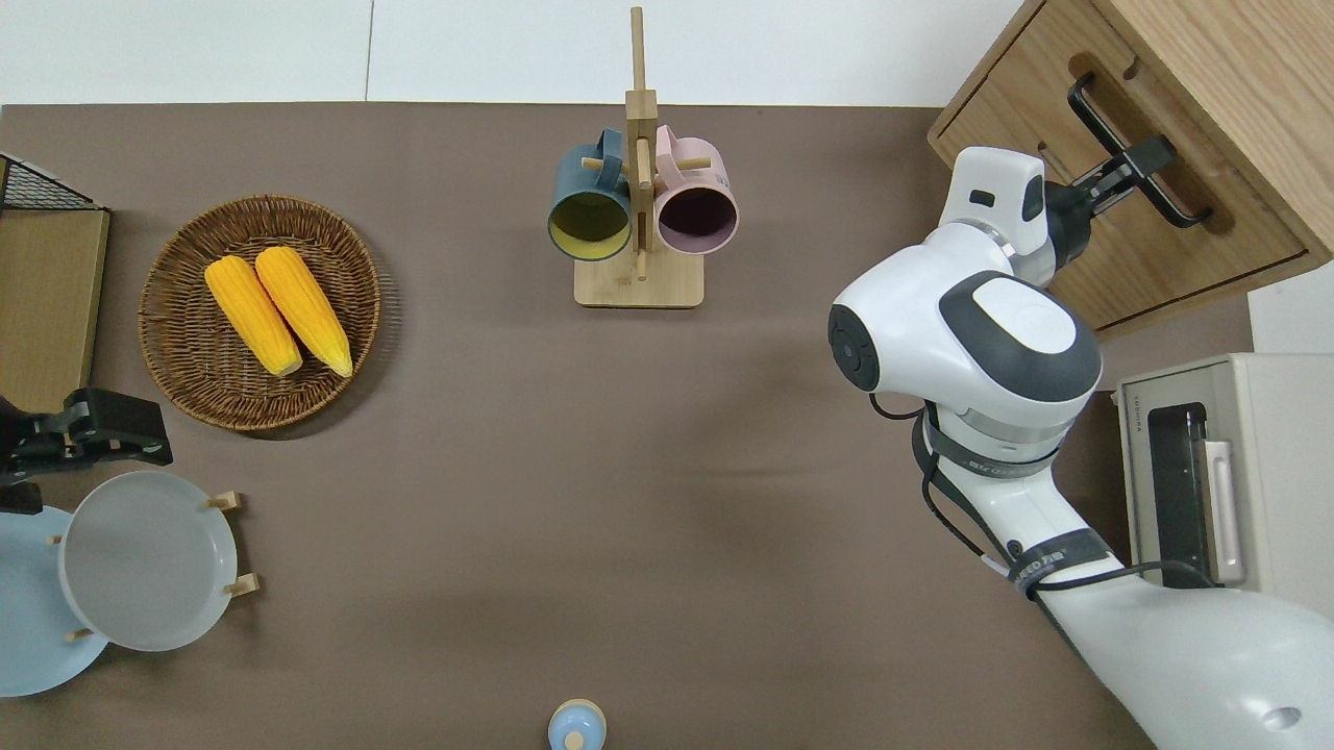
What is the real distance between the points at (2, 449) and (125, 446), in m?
0.076
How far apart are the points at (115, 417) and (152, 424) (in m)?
0.032
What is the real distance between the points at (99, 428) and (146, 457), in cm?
7.0
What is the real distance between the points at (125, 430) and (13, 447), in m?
0.053
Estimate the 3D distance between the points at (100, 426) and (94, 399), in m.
0.018
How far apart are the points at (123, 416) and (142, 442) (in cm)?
2.5
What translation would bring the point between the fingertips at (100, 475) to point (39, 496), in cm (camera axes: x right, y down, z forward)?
-3.9, 1.4, -0.6
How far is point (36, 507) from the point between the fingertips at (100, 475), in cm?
4.3
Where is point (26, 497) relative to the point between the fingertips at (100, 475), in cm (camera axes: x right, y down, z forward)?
-3.9, 1.3, -1.6
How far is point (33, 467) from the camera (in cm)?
43.2
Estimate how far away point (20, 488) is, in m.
0.500
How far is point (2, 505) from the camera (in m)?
0.479
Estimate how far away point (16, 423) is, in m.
0.408
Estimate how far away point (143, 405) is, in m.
0.471
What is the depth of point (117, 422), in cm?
44.2
